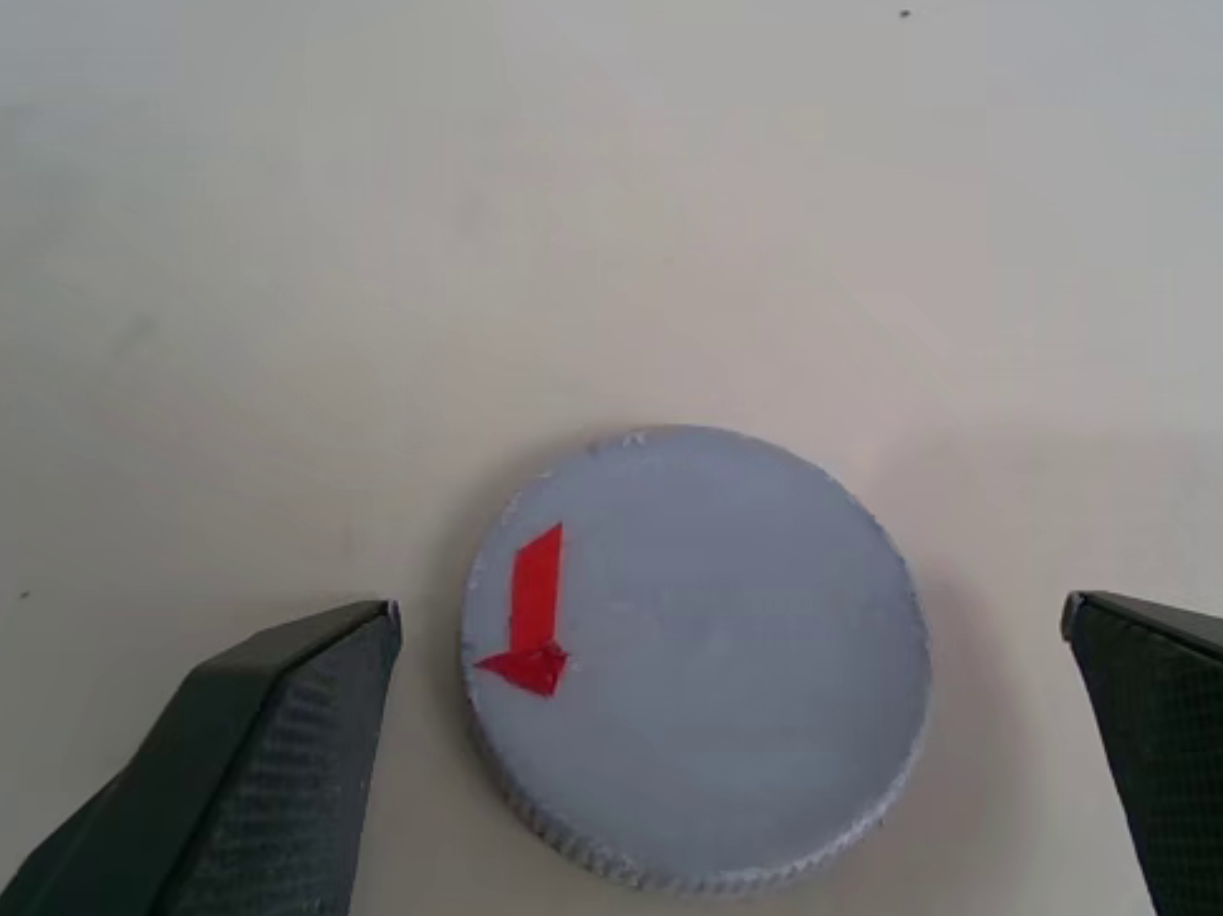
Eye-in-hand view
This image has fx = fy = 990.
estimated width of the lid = 45mm
